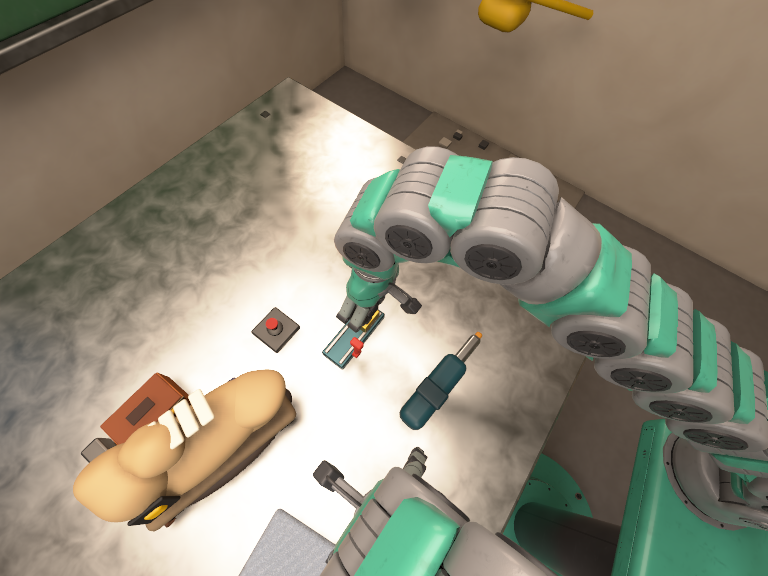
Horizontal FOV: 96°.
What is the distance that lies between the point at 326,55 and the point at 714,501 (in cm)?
274.7

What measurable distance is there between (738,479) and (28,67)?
2.201 metres

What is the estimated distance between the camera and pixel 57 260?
0.858 metres

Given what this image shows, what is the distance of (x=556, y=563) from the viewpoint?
0.982 m

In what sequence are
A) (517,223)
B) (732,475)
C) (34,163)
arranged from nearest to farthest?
(517,223) < (732,475) < (34,163)

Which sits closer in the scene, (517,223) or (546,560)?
(517,223)

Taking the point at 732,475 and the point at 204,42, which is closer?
the point at 732,475

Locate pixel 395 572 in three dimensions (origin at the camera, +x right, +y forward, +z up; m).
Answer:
(0.006, 0.167, -0.136)

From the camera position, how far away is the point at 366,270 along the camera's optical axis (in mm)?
423

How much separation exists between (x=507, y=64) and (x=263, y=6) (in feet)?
4.243

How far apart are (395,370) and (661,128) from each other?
180.4 cm

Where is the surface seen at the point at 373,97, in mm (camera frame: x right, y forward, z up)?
(-72, 2395, 1308)

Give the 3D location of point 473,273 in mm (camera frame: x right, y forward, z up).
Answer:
(83, 322, 13)

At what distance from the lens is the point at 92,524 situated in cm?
63.7

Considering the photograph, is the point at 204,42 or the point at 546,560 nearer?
the point at 546,560

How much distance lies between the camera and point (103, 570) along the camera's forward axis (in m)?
0.610

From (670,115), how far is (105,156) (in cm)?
256.0

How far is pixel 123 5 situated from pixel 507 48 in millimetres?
1653

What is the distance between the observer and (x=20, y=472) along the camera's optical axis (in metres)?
0.666

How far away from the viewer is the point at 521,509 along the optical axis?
1.254m

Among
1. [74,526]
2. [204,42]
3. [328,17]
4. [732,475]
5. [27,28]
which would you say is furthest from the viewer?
[328,17]

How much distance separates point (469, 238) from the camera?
28.1 cm

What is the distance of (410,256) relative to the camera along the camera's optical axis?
334mm
